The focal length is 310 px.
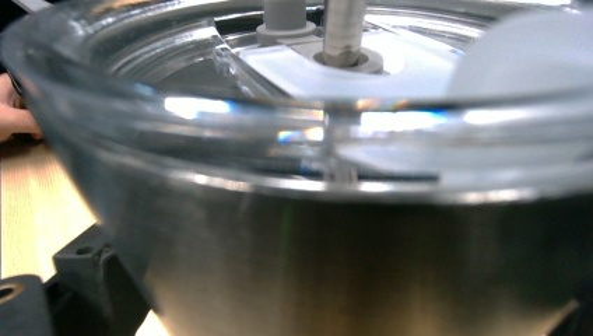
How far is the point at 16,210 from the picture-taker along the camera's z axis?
0.276 m

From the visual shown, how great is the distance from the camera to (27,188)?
0.981ft

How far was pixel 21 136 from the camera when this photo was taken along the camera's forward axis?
36.9 centimetres

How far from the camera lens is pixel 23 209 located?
27.7 centimetres

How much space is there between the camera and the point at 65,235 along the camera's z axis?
0.254 meters

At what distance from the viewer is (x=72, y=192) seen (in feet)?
0.969

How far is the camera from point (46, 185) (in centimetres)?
30.3

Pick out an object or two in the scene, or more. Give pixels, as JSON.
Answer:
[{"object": "clear lid", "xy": [329, 91]}, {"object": "steel wall", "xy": [364, 258]}]
